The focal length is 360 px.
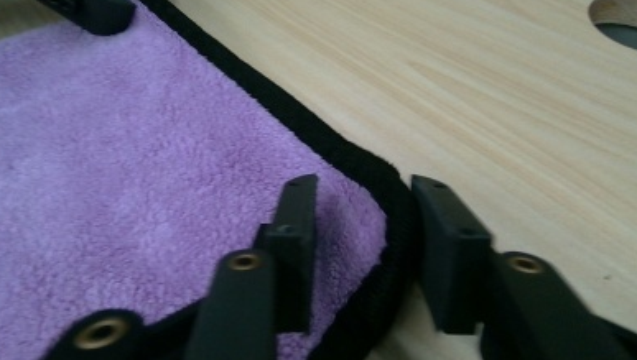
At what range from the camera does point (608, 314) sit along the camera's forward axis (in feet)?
0.309

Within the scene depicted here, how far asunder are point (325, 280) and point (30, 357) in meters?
0.068

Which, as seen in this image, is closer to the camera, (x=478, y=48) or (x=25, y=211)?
(x=25, y=211)

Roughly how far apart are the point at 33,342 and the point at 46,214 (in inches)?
1.92

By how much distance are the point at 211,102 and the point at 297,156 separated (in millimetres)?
51

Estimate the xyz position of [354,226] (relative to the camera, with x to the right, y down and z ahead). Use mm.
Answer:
(9, 11, 89)

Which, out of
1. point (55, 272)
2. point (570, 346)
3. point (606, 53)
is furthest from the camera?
point (606, 53)

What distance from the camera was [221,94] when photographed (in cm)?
14.2

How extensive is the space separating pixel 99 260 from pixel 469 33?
172 millimetres

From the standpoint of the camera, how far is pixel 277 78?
0.156 metres

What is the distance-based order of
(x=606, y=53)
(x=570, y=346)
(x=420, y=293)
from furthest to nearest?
(x=606, y=53)
(x=420, y=293)
(x=570, y=346)

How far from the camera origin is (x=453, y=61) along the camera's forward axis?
0.501 feet

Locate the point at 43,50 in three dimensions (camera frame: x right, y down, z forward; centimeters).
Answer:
(-12.2, -5.8, 16.1)

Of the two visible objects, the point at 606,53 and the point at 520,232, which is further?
the point at 606,53

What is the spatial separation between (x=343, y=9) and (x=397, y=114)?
0.076 metres

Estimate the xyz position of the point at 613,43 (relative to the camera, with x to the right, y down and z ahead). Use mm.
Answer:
(127, -59, 150)

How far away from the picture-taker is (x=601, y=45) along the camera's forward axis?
0.150m

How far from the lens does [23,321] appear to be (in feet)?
0.316

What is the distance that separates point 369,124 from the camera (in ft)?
0.451

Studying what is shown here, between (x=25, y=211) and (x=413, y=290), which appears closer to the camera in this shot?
(x=413, y=290)

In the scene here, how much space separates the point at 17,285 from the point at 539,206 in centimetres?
16.0

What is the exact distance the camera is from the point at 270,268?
6.4cm

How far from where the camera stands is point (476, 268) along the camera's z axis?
0.218 ft
